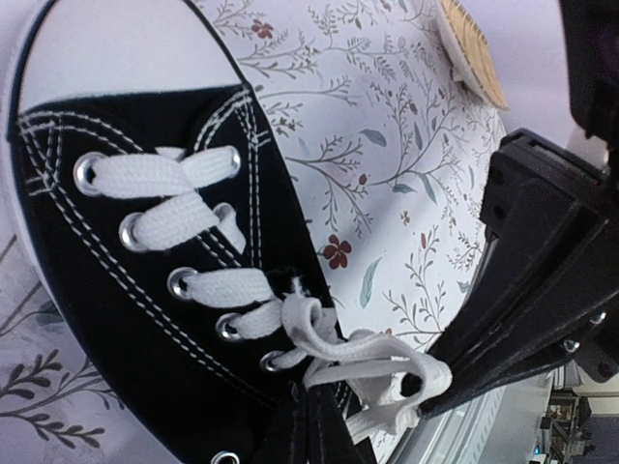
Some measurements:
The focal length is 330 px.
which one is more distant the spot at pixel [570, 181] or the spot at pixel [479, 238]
Depth comparison of the spot at pixel [570, 181] and the spot at pixel [479, 238]: the farther is the spot at pixel [479, 238].

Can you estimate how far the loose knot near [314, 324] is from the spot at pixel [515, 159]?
The distance of the spot at pixel [515, 159] from the loose knot near [314, 324] is about 88 mm.

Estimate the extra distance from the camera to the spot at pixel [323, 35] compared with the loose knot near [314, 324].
The depth of the spot at pixel [323, 35] exceeds that of the loose knot near [314, 324] by 100 mm.

